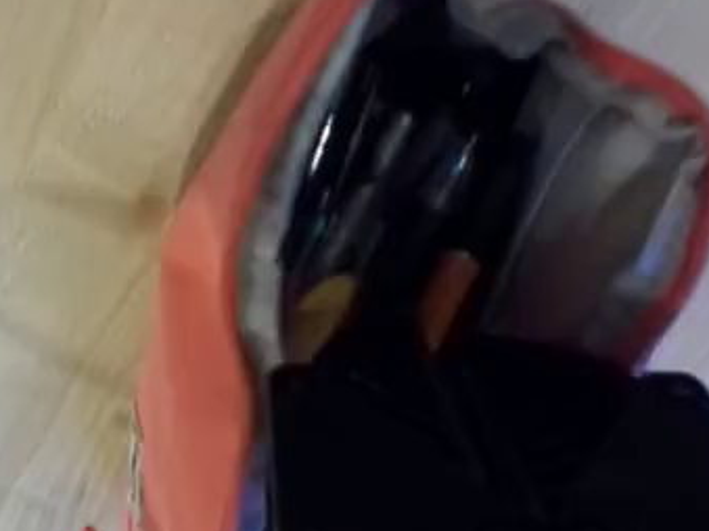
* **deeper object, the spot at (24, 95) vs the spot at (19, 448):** spot at (19, 448)
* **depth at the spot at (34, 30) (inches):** 8.5
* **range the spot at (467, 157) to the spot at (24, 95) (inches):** 5.2
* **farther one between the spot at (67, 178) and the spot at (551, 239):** spot at (67, 178)
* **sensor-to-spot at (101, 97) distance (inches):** 8.8
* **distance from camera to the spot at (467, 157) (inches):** 8.3
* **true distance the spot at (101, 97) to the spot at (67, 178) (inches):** 1.1
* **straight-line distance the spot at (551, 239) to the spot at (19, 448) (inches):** 7.6
